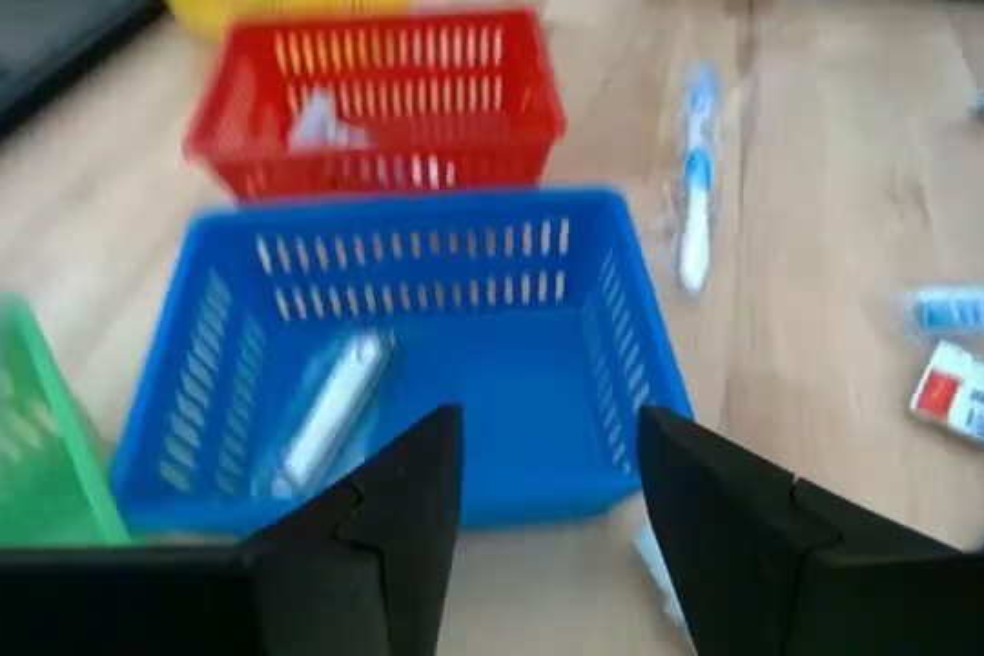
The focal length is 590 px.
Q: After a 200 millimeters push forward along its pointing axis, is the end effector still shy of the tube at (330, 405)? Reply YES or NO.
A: NO
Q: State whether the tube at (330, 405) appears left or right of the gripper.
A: left
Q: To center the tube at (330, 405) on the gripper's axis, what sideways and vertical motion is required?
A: 71 millimeters left, 41 millimeters down
